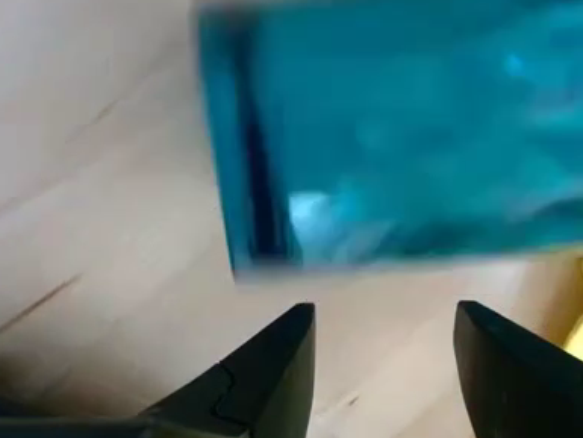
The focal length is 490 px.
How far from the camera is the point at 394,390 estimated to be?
0.724ft

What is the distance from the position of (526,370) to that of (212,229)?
0.113 m

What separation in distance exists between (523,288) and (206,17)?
178mm

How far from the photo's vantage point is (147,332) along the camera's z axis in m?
0.169

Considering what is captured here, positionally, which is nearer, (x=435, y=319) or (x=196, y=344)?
(x=196, y=344)

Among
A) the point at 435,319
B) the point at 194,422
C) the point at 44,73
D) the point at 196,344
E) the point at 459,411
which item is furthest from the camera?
the point at 459,411

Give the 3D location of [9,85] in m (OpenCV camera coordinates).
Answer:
(-0.069, -0.033, 0.128)

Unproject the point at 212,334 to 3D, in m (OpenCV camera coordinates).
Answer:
(-0.028, 0.041, 0.177)

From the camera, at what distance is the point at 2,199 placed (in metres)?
0.139

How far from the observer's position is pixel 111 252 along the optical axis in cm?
15.4

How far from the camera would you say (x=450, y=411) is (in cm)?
24.2

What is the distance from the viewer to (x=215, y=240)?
0.533 feet

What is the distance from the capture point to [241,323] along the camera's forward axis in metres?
0.179

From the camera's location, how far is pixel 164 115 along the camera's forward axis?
0.142 metres

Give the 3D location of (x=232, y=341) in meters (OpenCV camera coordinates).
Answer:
(-0.021, 0.045, 0.182)

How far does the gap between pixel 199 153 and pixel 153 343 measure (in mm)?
69

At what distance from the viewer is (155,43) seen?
0.439ft

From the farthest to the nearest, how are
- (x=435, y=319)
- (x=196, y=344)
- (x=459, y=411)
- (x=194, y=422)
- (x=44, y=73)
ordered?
(x=459, y=411) → (x=435, y=319) → (x=196, y=344) → (x=44, y=73) → (x=194, y=422)

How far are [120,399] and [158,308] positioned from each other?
0.039 meters

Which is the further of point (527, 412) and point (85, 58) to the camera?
point (85, 58)

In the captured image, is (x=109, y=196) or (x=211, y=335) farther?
(x=211, y=335)

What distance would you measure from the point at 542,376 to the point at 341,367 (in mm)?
147

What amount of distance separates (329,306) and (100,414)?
9.0 cm
